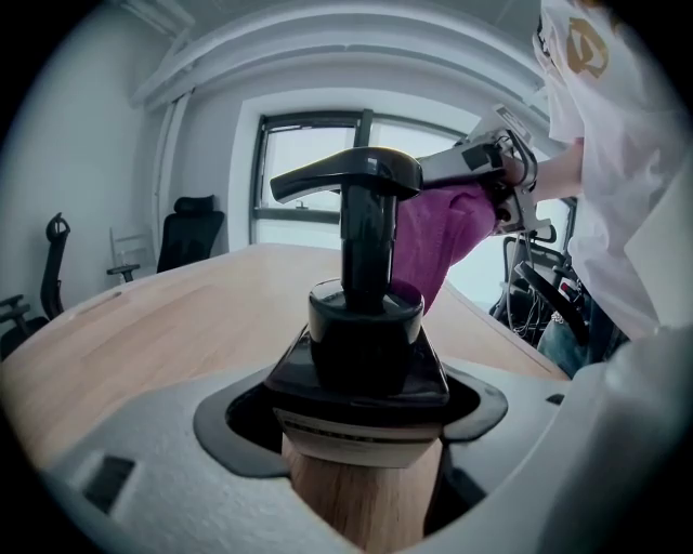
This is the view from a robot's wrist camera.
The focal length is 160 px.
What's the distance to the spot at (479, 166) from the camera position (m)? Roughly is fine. 0.11 m
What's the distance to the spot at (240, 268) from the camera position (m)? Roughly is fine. 0.33 m
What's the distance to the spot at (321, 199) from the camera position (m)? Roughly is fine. 1.23 m
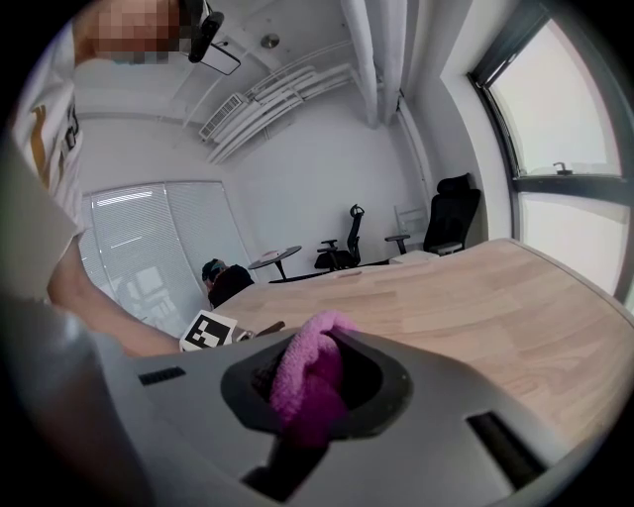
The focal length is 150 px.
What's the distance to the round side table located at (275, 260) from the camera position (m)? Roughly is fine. 1.66 m
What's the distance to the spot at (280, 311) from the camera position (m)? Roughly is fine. 0.48 m
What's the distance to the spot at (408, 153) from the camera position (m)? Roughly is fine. 1.54 m
